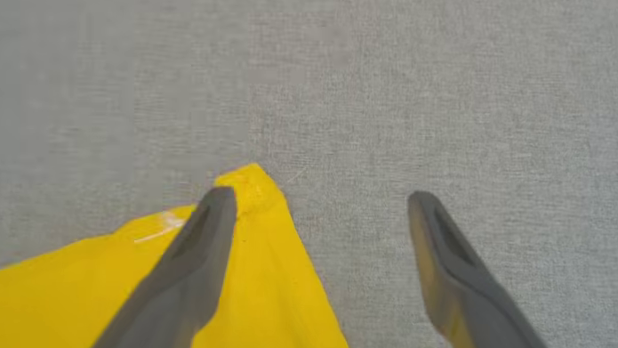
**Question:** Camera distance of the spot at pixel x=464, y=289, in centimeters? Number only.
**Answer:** 7.9

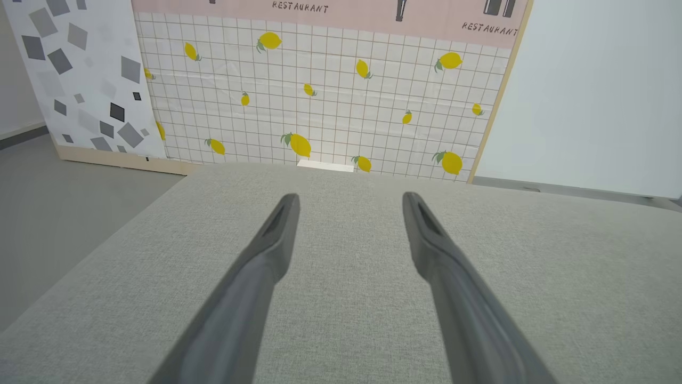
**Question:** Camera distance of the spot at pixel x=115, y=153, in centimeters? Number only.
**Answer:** 108.0

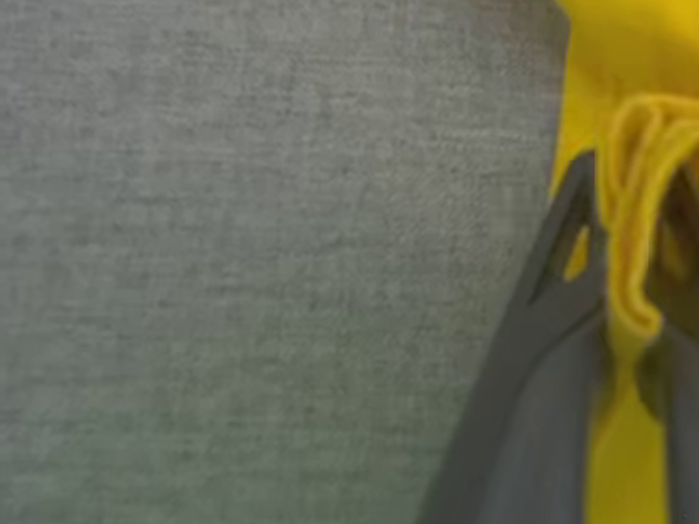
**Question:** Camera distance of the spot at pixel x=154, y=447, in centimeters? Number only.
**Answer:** 11.5

